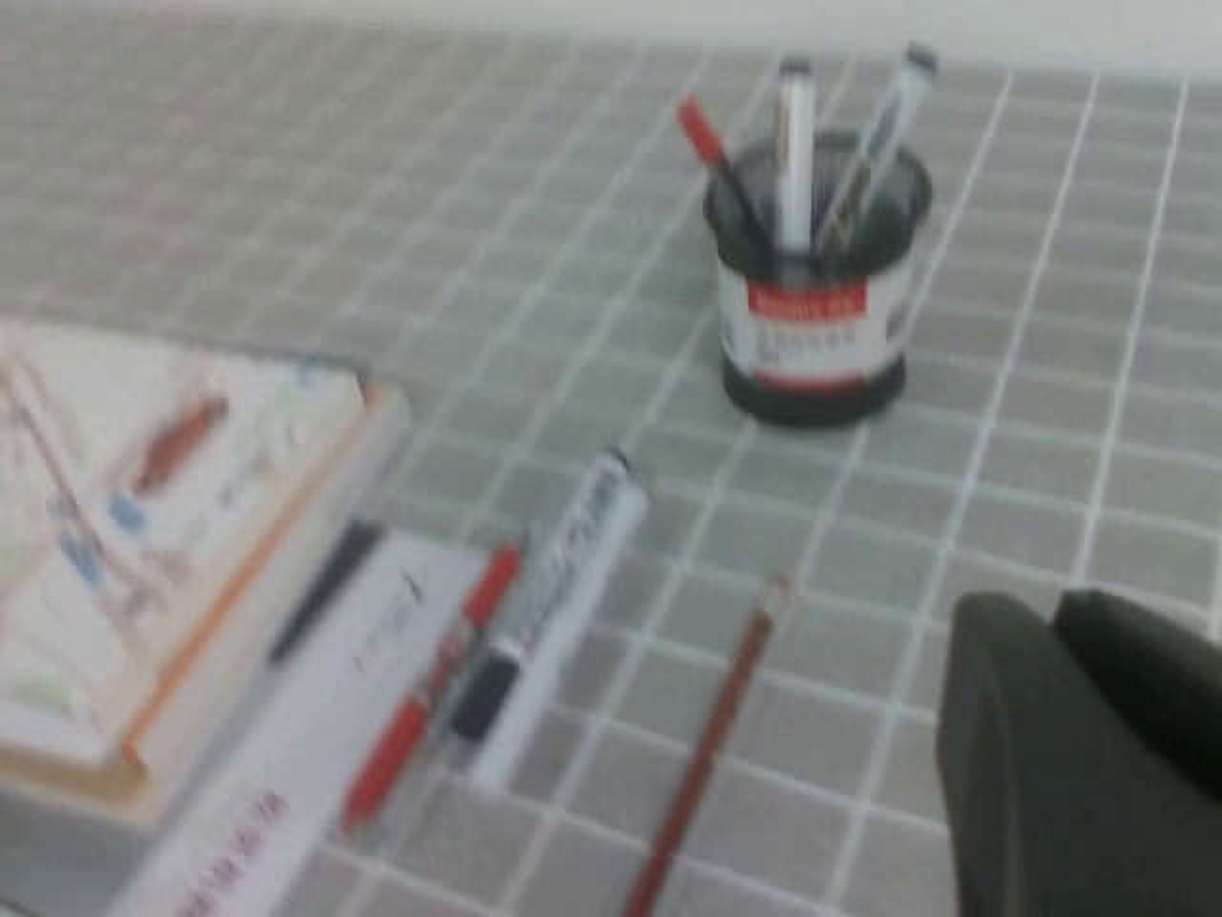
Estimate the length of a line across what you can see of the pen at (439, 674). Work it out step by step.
Physical span ≈ 13.4 cm
Edge pixels: (346, 831), (519, 542)
Span in pixels = √((519 - 346)² + (831 - 542)²) = 337 px
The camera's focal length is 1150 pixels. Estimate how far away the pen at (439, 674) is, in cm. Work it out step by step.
Distance = focal length · physical span / span in pixels = 1150 · 13.4 / 337 = 45.7 cm
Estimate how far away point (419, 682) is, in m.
0.443
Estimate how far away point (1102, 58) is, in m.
0.711
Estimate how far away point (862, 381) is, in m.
0.505
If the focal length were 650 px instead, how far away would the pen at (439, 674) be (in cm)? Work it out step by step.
Distance = focal length · physical span / span in pixels = 650 · 13.4 / 337 = 25.8 cm
